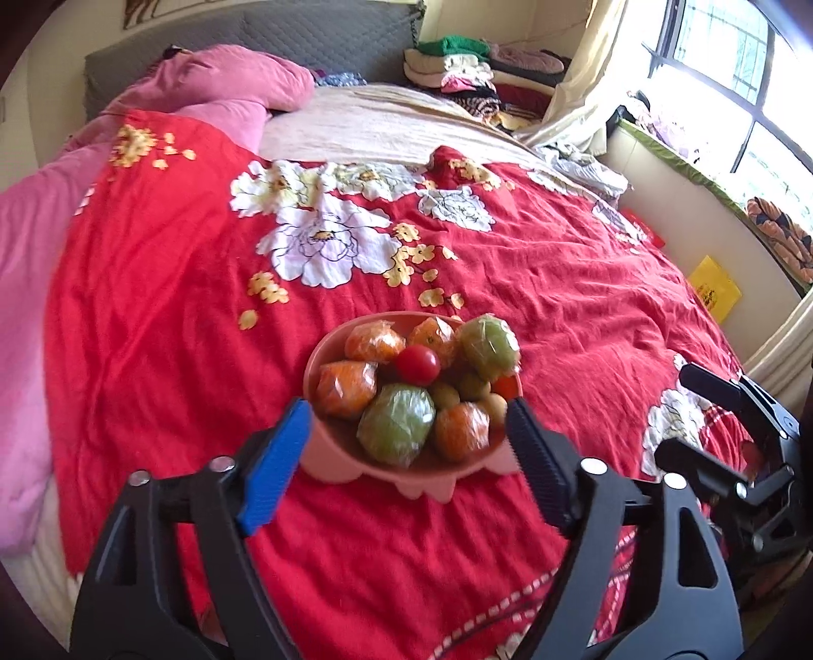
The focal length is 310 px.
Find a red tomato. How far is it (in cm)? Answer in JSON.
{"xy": [416, 363], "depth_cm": 20.3}
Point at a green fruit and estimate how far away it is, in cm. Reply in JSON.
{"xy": [394, 427], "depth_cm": 17.8}
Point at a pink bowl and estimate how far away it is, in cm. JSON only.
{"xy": [334, 457], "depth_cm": 17.4}
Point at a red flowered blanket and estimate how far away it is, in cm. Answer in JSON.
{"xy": [207, 266], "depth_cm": 26.5}
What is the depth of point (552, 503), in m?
0.067
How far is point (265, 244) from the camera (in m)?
0.293
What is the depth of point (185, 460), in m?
0.161
